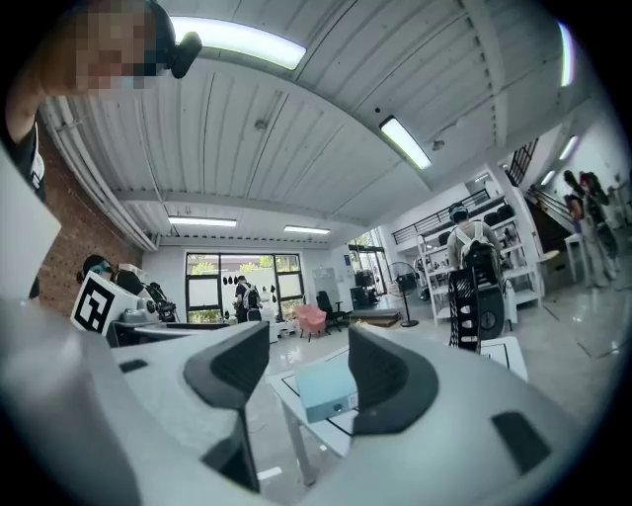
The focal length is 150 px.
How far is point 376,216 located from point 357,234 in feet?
2.718

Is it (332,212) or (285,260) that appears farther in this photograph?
(285,260)

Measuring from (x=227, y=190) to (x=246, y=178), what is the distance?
415mm

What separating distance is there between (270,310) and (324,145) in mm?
3712

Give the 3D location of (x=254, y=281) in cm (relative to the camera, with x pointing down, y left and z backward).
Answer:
(83.5, 157.5, -425.8)

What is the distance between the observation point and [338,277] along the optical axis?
5.055 metres

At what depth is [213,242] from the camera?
3.632m

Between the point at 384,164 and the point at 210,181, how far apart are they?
2749 mm

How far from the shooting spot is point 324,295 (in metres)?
4.386

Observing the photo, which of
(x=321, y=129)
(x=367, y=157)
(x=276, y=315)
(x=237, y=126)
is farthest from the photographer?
(x=276, y=315)

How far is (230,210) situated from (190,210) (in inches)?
31.85

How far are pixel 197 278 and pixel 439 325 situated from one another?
563.4cm

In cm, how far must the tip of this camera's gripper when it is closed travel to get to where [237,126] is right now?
197.3

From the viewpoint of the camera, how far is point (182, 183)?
173.6 cm

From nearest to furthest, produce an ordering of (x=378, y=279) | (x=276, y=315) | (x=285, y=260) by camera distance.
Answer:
1. (x=276, y=315)
2. (x=285, y=260)
3. (x=378, y=279)

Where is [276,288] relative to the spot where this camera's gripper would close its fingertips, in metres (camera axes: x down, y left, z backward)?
(1.046, 0.945, -4.458)

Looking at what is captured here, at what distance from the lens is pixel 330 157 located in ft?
6.230

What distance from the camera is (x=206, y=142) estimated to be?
1307 millimetres

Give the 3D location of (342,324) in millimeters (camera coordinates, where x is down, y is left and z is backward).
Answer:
(2129, -1035, -4126)

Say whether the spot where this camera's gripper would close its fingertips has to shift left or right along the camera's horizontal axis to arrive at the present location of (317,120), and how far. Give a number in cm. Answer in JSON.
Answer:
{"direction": "right", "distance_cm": 12.1}

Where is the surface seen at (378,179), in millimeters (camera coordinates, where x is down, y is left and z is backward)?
(-1364, -1320, -2443)

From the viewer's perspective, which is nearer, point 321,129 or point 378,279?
point 321,129

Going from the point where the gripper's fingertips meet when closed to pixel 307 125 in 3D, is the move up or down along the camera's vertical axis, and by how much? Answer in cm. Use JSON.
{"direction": "up", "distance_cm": 150.5}

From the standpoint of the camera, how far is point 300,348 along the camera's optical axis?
9.445 feet

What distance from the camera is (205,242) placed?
3.525 meters

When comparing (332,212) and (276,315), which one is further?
(276,315)

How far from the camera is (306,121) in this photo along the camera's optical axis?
133.8 centimetres
